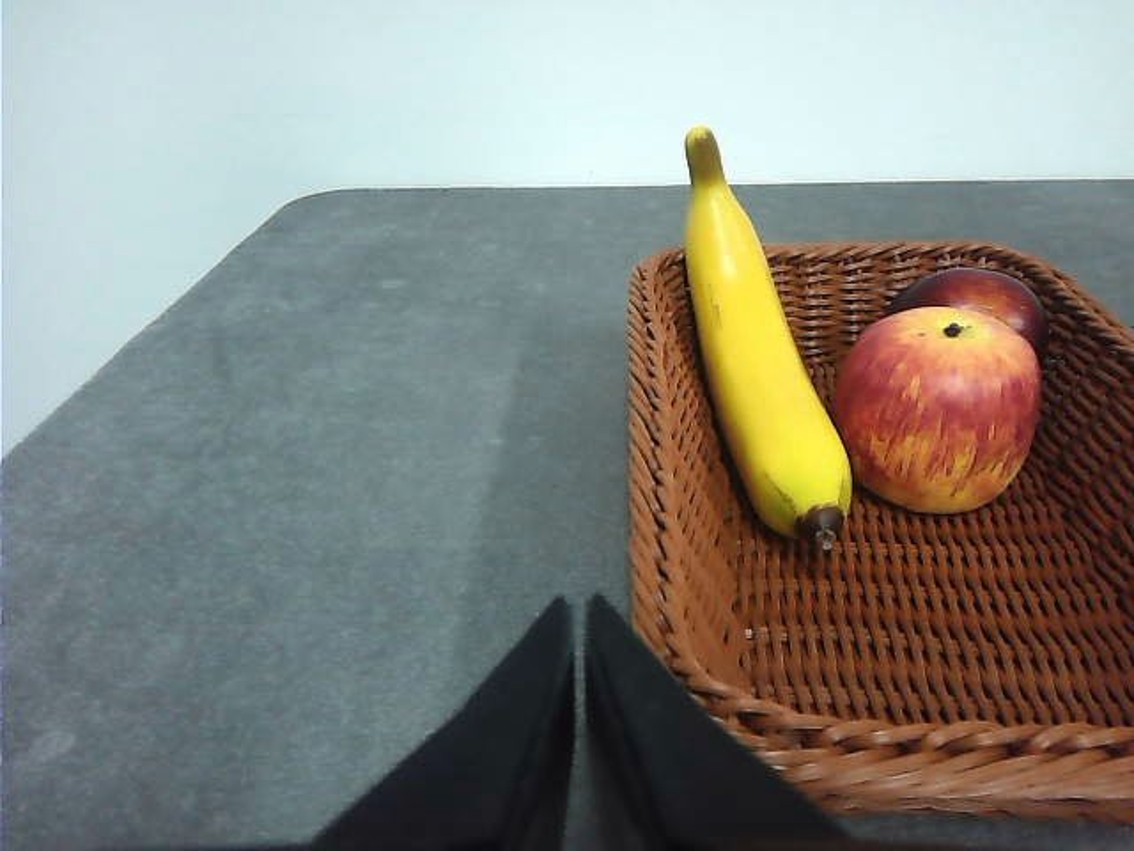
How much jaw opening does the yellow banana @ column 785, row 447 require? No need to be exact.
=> 4 cm.
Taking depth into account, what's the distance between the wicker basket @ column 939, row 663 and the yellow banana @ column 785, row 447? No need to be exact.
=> 8 cm.
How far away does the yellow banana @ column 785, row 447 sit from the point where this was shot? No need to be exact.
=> 27 cm.
